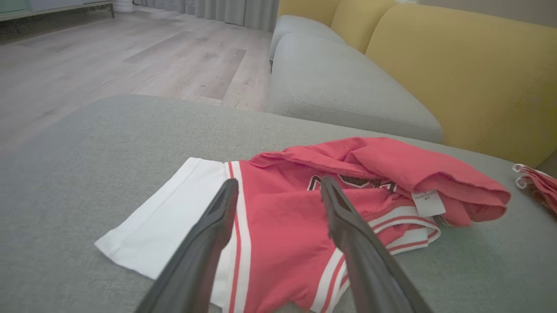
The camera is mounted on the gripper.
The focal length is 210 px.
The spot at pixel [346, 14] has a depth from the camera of 1.90 meters.
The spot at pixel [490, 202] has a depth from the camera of 0.21 meters.
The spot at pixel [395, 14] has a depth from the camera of 1.18 meters.
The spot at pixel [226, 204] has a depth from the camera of 0.09 meters.
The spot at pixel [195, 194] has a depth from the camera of 0.23 meters.
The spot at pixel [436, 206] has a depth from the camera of 0.21 meters.
